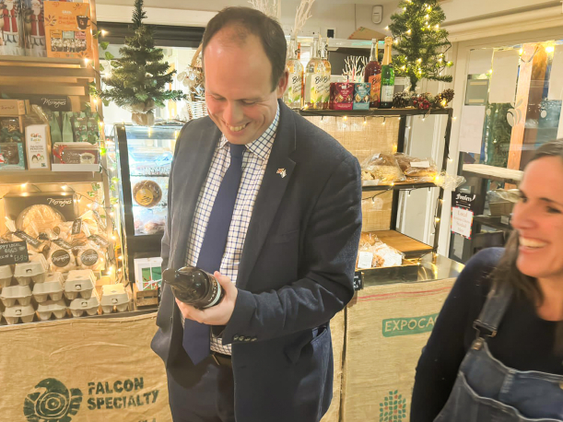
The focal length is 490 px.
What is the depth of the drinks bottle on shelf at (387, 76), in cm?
238.3
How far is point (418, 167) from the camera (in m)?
2.52
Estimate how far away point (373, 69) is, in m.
2.42
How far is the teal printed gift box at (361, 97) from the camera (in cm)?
235.0
